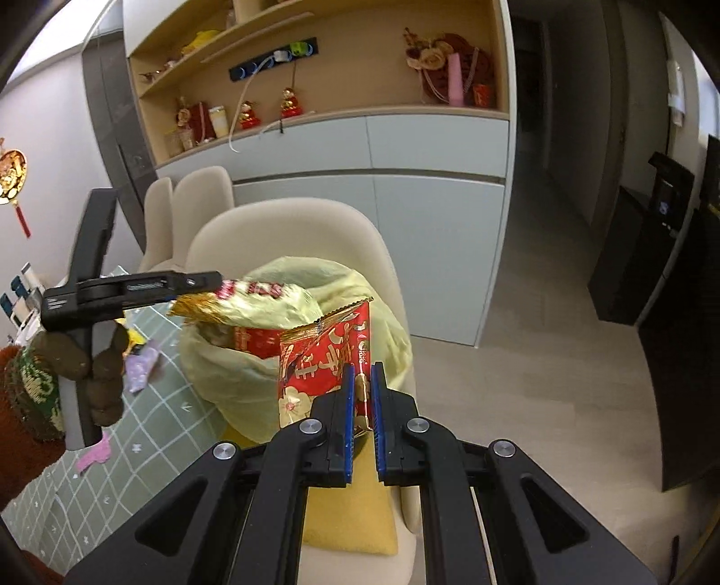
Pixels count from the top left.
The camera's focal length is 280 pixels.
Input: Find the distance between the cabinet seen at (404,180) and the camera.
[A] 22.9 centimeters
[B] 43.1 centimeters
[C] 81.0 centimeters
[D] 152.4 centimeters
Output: C
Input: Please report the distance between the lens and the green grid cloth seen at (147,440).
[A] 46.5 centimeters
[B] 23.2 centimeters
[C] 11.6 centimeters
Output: B
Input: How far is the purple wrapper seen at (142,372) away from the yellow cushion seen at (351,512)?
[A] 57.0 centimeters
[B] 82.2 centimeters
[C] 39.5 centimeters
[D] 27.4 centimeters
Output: C
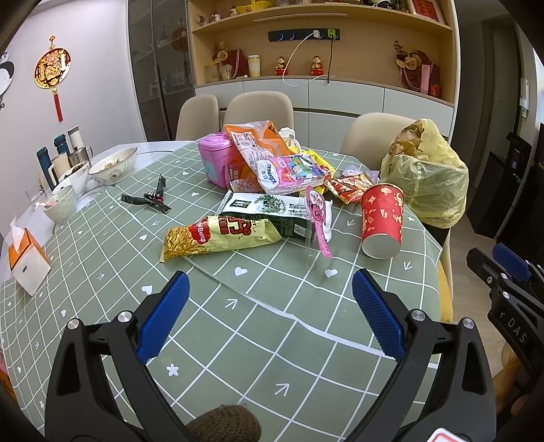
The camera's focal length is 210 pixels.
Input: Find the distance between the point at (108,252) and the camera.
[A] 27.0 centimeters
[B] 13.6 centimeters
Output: A
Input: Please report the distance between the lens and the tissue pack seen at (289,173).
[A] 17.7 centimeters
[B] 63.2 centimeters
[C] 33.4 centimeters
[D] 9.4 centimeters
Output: C
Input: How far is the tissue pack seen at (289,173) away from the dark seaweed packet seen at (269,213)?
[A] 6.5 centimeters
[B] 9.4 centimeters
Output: B
